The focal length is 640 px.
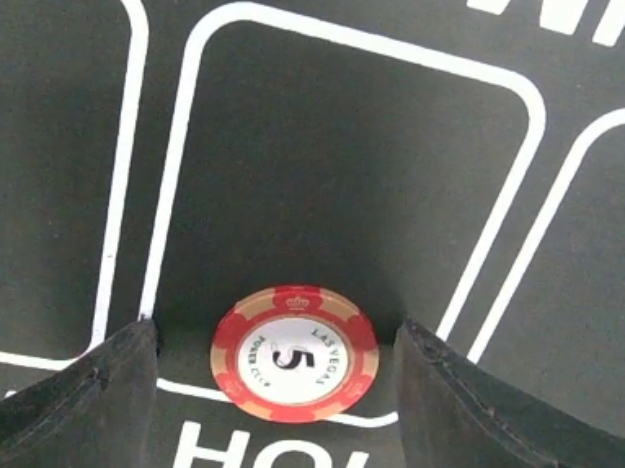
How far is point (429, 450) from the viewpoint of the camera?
114 mm

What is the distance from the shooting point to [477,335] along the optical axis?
0.505 ft

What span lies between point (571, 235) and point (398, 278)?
0.126 ft

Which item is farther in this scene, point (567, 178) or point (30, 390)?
point (567, 178)

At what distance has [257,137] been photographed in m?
0.128

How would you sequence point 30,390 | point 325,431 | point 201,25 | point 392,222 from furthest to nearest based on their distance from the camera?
point 325,431 → point 392,222 → point 201,25 → point 30,390

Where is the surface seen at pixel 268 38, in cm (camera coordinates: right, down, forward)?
(-0.8, -3.6, 11.9)

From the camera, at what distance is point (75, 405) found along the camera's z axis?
0.092 metres

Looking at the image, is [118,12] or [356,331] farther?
[356,331]

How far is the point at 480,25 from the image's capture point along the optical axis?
0.392 feet

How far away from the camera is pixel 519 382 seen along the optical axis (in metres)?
0.162

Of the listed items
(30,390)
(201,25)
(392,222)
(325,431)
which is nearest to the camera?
(30,390)

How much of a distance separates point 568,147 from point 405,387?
5.9 cm

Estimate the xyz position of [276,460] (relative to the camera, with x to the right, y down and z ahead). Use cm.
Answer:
(-1.0, 6.1, 17.1)

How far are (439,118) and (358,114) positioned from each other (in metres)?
0.016

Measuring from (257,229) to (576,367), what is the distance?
3.45 inches

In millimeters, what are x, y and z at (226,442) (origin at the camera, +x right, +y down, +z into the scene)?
(-23, 55, 167)

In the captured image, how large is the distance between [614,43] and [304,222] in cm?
6.8

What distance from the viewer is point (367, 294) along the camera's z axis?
147mm

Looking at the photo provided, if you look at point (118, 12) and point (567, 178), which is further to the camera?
point (567, 178)

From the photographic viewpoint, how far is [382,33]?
11.9 cm

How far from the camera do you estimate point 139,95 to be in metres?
0.122

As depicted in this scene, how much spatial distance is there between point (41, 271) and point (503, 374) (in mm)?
113
